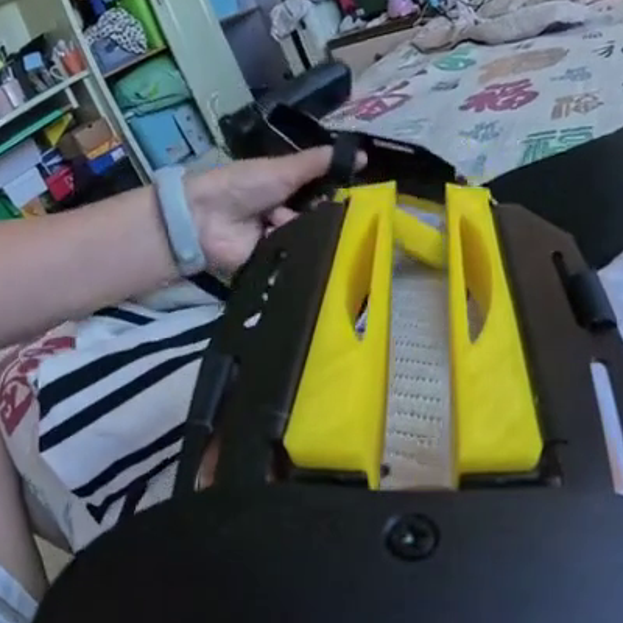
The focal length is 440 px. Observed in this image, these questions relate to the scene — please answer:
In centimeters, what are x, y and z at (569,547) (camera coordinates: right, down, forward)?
(2.9, 3.2, 4.6)

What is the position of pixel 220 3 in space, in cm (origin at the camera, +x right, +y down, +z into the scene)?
(-65.4, -179.8, 223.6)

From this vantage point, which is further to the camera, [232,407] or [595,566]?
[232,407]

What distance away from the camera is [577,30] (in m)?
0.69

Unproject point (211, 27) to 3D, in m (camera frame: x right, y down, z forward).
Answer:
(-0.660, -1.567, 2.168)

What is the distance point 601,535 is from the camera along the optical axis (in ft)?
0.15

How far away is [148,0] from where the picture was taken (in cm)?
188.8

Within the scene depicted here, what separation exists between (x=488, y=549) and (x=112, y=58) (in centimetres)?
247.8

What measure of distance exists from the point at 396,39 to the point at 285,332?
184.9 cm

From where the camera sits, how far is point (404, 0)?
150.5 centimetres

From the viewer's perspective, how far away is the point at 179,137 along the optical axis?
2.36 m

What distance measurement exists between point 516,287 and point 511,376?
2.0 cm

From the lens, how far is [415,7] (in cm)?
150.8

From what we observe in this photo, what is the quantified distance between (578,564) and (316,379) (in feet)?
0.16

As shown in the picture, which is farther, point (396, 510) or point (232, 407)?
point (232, 407)

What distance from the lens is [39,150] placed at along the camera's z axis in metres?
2.00

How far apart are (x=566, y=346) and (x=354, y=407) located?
38 millimetres

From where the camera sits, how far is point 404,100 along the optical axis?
0.72 metres

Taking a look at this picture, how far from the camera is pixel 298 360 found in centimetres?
7.9

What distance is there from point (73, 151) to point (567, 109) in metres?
2.24
